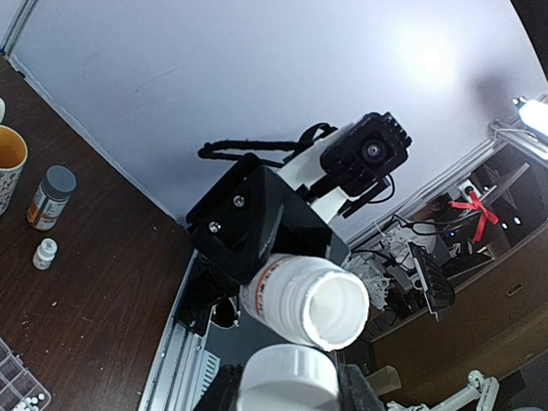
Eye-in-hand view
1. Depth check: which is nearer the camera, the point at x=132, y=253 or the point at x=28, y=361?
The point at x=28, y=361.
